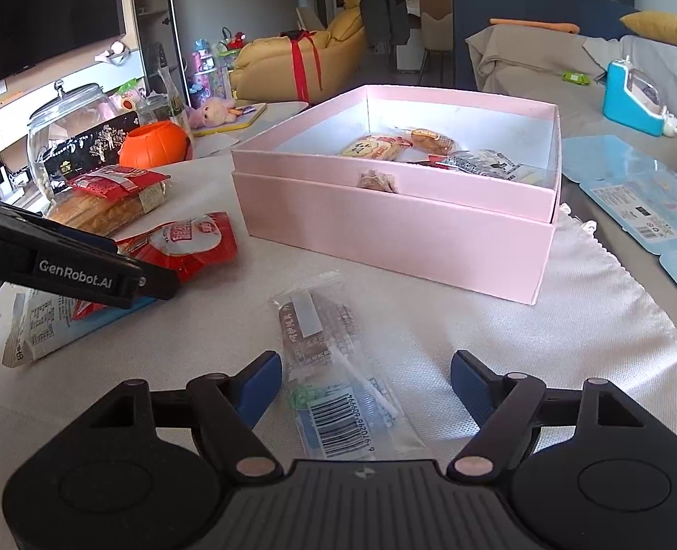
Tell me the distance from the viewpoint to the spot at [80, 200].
30.3 cm, roughly.
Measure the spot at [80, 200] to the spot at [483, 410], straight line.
~38.6 cm
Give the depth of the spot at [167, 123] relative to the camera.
About 63.9 cm.
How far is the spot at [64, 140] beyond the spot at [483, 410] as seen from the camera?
Looks like 51.9 cm.
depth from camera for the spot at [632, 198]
I'd say 40.9 cm.
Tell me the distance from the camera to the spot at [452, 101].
I'd estimate 31.0 cm.
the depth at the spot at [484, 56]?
128.0 cm or so.
